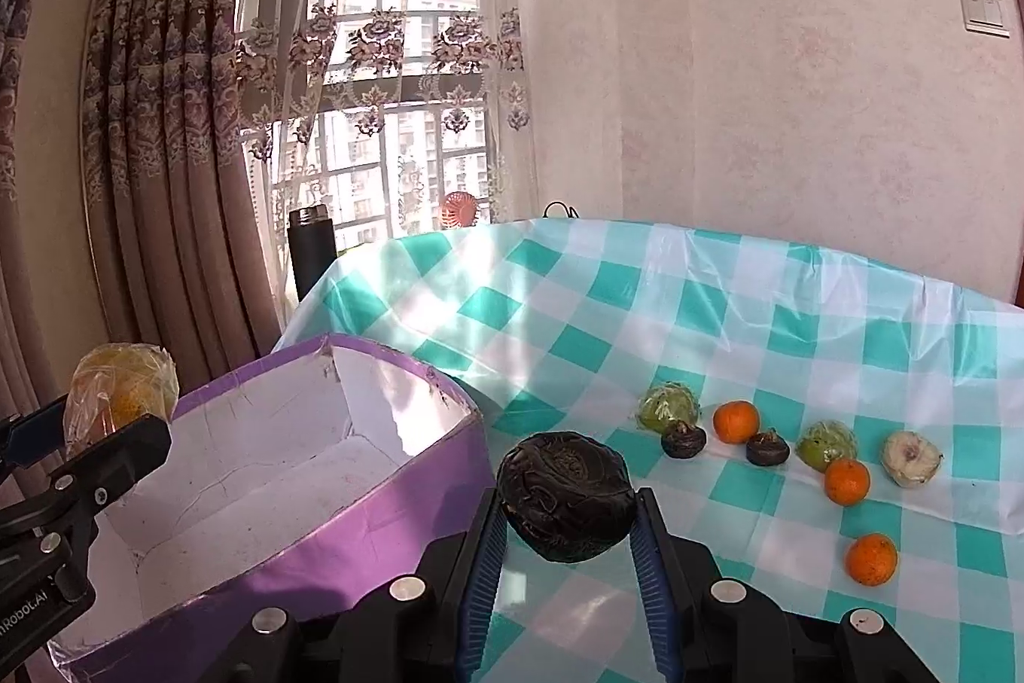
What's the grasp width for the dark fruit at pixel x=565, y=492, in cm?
~3.3 centimetres
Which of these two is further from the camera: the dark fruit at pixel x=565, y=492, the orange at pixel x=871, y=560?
The orange
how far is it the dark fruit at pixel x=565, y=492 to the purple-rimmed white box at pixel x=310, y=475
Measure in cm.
~38.5 centimetres
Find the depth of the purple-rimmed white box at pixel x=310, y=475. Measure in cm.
~39.6 centimetres
